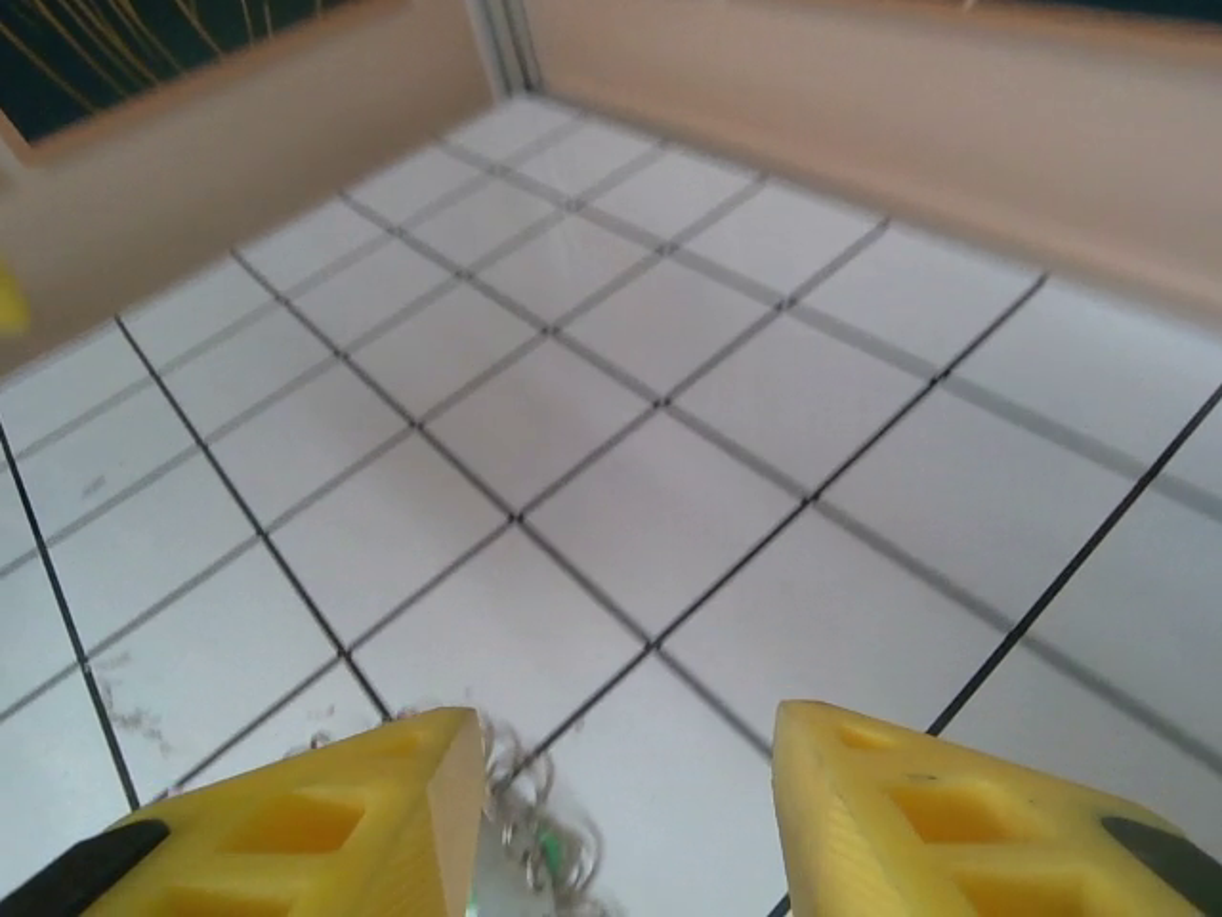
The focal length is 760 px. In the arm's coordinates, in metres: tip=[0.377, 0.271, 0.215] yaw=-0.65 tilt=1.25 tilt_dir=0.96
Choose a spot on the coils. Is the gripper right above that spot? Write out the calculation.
Coils: at (512, 793)
Spot straight below the gripper: below the picture
Error right in the picture ≈ -0.071 m
Error up in the picture ≈ 0.074 m
Picture right, in the arm's axes = (cos(yaw), sin(yaw)) = (cos(-0.65), sin(-0.65)) = (0.796, -0.605)
Picture up, in the arm's axes = (-sin(yaw), cos(yaw)) = (0.605, 0.796)
Move = error right × picture right + error up × picture up = -0.071 × (0.796, -0.605) + 0.074 × (0.605, 0.796) = (-0.012, 0.102) m
Goal = tip + move = (0.377, 0.271) + (-0.012, 0.102) = (0.365, 0.373) m
Distance to move = √((-0.012)² + 0.102²) = 0.103 m
Lined up (within 0.02 m)? 0.103 ≥ 0.02, so no
